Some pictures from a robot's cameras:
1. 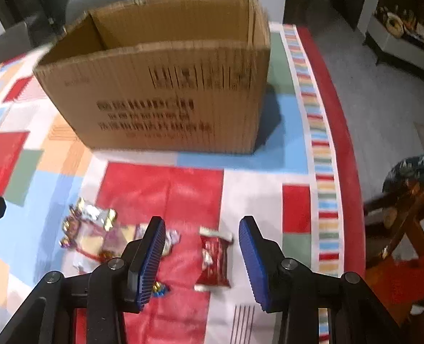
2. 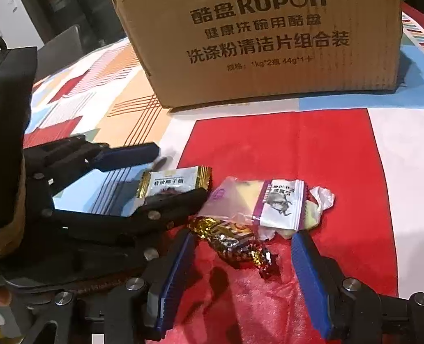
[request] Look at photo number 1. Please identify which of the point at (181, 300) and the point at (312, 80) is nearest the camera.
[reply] the point at (181, 300)
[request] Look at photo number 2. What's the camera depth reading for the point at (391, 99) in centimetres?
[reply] about 17.4 cm
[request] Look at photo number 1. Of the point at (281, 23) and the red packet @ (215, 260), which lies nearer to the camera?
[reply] the red packet @ (215, 260)
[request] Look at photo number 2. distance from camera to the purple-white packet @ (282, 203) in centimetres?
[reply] about 13.7 cm
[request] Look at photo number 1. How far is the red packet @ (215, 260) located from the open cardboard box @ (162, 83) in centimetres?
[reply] about 16.8 cm
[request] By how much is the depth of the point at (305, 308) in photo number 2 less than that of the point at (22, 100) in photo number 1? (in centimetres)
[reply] 25.5 cm
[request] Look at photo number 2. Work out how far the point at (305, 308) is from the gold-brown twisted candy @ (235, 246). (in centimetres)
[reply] about 5.1 cm
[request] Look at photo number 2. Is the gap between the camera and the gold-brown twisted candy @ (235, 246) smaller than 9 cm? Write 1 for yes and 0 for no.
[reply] 0
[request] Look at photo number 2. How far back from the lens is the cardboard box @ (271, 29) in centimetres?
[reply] about 16.4 cm
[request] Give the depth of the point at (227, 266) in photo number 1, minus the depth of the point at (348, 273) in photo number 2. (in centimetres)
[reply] 10.4 cm
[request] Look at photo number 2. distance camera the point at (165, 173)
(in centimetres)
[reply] about 19.2 cm
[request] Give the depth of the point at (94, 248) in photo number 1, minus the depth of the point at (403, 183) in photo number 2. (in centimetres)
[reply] 8.9 cm
